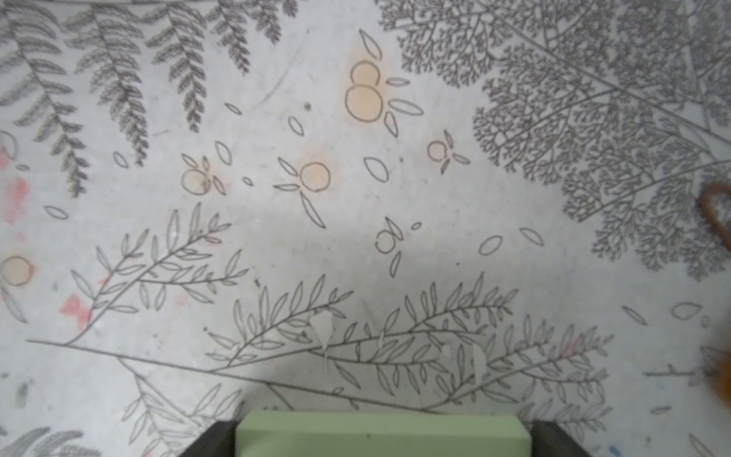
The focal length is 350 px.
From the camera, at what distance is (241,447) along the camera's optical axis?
88 mm

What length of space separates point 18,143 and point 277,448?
4.25 inches

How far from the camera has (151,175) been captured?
0.103 m

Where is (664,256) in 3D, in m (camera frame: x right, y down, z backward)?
(0.087, 0.008, -0.096)

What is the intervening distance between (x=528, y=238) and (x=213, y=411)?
4.00 inches

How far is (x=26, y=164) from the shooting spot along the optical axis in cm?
10.4

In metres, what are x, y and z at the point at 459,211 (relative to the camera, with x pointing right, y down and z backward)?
(0.027, -0.004, -0.099)

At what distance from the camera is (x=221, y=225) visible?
0.333ft

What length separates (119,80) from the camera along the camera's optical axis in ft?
0.342

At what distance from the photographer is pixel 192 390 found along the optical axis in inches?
3.93

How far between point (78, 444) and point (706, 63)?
0.208m

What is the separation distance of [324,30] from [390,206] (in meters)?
0.051

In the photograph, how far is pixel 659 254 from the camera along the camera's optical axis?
0.096m

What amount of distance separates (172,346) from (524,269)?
10.3cm

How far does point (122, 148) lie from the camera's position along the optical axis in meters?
0.104

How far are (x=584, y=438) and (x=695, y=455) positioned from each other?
0.033 m

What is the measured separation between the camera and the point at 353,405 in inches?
3.85

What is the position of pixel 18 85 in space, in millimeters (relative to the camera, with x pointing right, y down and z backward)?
(-98, -38, -105)
